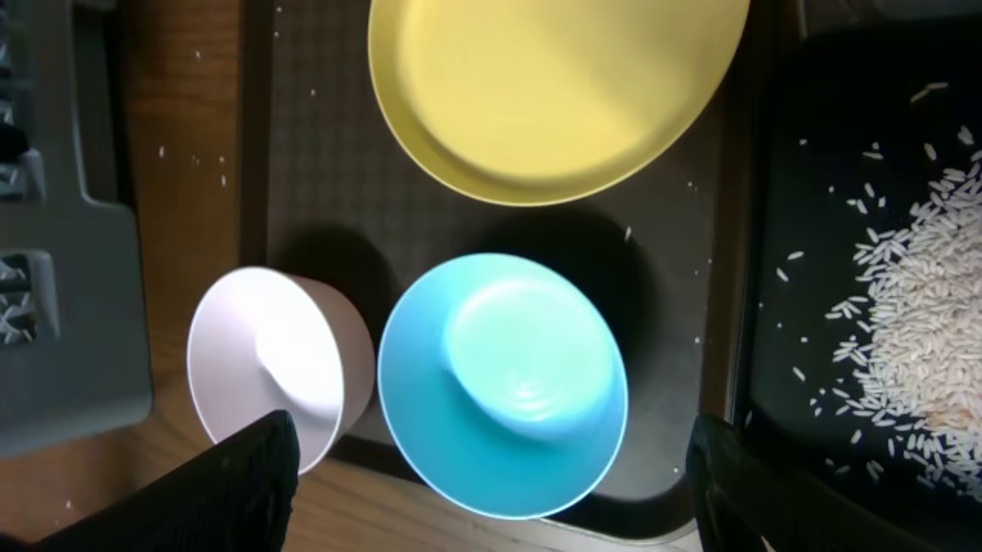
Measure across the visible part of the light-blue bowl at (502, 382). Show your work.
Physical size ≈ 12.2 cm
Opposite edges: (503, 255), (503, 517)
Size in the image = 517 - 255 = 262 px
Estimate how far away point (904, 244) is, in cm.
20.1
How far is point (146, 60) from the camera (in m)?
0.37
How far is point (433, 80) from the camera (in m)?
0.28
